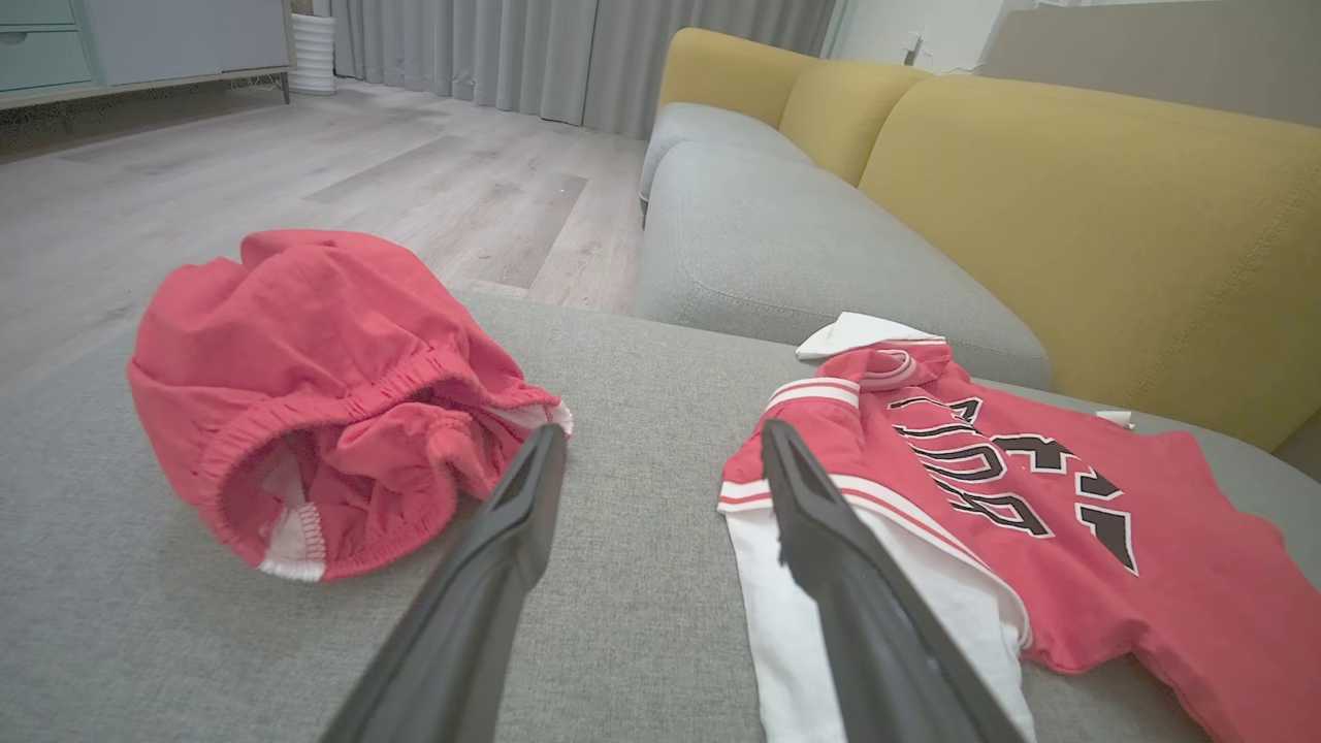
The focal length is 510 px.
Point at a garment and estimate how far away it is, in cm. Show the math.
Position in the image: (336, 404)
Edges: (184, 500), (445, 291)
Size in the image = sqrt((445 - 184)**2 + (500 - 291)**2) = 334 px
True size ~ 13.3 cm
Depth = focal length * true size / size in the image = 510 * 13.3 / 334 = 20.3 cm
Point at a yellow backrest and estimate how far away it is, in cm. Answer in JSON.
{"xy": [1121, 207], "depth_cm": 67.4}
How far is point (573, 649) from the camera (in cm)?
18.4
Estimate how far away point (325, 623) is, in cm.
17.6
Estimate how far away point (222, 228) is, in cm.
118.5
